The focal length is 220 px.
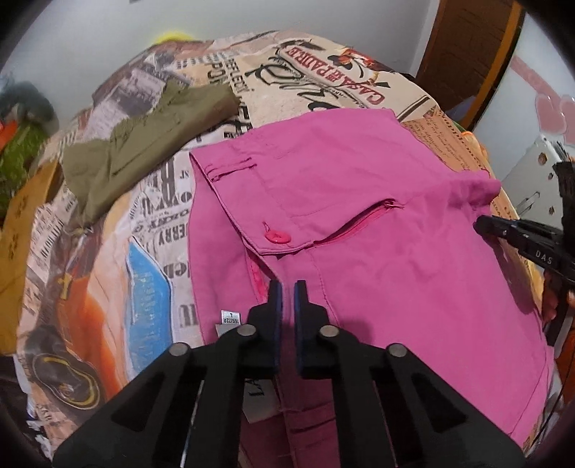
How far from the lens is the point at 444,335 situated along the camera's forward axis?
0.376ft

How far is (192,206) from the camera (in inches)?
6.96

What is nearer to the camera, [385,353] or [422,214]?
[385,353]

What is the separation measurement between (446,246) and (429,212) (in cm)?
3.5

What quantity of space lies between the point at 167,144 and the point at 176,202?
7.9cm

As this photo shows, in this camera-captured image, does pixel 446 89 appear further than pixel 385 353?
Yes

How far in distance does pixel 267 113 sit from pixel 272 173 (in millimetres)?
131

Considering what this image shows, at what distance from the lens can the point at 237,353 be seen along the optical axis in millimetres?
65

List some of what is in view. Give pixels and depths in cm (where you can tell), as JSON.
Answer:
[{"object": "bed cover", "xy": [323, 72], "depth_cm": 36.2}, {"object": "pink button", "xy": [276, 238], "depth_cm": 14.7}, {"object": "wooden door", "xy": [467, 47]}]

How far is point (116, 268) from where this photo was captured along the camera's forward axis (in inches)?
5.86

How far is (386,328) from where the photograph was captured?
11.7 cm

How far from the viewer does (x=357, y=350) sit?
2.58 inches

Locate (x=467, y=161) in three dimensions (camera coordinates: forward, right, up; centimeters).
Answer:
(26.9, 30.5, 11.9)

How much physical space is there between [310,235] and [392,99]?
346 mm

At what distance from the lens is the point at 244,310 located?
119mm

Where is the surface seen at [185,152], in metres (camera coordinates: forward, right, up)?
(0.222, -0.118, 0.090)

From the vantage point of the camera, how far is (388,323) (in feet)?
0.392

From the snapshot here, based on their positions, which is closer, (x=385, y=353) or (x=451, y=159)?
(x=385, y=353)
